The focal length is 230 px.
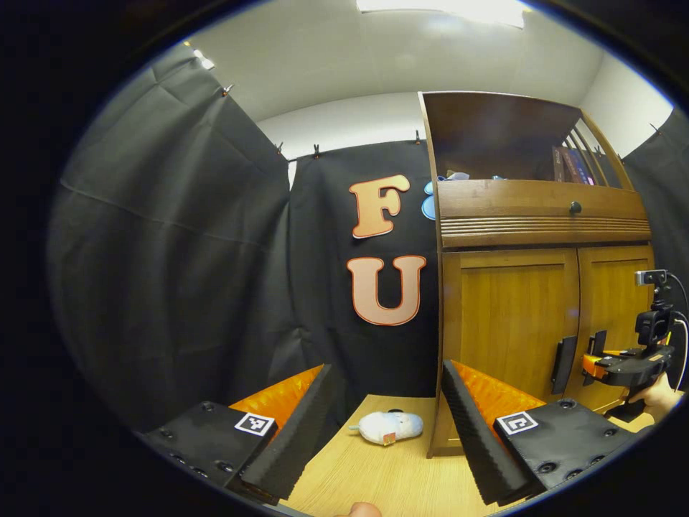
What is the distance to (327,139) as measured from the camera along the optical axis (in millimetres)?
1240

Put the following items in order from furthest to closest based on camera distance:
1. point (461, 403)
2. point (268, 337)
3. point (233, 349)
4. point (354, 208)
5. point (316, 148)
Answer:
point (316, 148) > point (354, 208) > point (268, 337) > point (233, 349) > point (461, 403)

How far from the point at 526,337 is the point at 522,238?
0.664 ft

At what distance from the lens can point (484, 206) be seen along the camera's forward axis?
0.346 metres

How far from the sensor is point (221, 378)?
21.88 inches

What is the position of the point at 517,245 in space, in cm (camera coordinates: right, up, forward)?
(30.0, 2.7, 31.8)

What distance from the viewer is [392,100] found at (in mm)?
1535

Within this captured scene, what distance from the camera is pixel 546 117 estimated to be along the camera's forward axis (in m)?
0.416

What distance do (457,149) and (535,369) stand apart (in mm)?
896

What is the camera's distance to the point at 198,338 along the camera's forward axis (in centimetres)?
51.4

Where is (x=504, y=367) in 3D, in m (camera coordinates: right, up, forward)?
(0.276, -0.225, 0.293)

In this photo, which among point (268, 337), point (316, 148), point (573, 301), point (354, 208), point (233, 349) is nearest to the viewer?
point (573, 301)

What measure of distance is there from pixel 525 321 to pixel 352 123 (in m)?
1.737

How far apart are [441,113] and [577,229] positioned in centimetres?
60.3

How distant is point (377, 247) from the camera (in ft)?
3.092

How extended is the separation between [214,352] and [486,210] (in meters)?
0.803

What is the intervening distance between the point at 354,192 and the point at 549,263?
2.890 feet

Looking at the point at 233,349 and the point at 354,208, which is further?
the point at 354,208

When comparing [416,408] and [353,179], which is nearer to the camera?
[416,408]

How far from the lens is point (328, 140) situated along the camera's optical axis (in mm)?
1223

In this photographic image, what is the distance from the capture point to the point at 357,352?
943mm

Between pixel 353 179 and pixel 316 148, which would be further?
pixel 316 148

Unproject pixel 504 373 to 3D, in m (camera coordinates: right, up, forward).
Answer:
(0.277, -0.240, 0.290)
